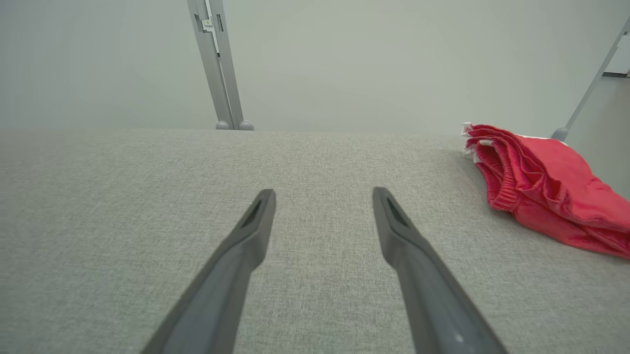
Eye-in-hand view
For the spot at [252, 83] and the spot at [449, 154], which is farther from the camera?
The spot at [252, 83]
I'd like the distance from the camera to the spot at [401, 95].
64.1 centimeters
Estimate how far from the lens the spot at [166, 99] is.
66.2 centimeters
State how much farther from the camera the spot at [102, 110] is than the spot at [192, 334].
62.8 centimeters
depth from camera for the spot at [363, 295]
16.0 centimeters
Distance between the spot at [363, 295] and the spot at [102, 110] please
87.2 centimeters
